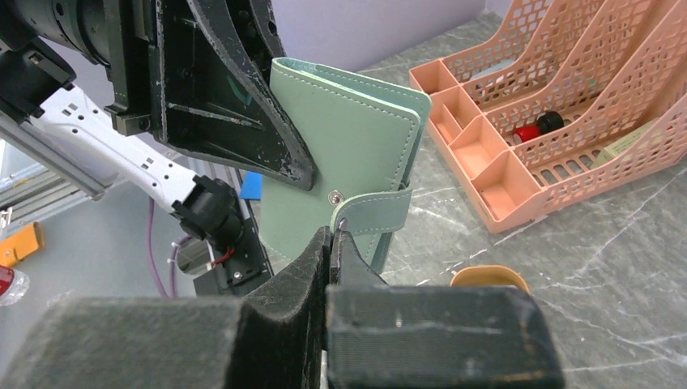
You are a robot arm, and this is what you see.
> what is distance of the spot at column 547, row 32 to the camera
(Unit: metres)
0.583
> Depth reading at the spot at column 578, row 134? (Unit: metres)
0.552
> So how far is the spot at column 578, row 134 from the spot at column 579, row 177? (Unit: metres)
0.107
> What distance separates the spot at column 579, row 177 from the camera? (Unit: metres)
0.484
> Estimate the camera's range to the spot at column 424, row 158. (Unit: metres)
0.655
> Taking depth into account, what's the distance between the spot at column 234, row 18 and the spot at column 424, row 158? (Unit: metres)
0.528
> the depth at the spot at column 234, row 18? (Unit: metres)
0.163
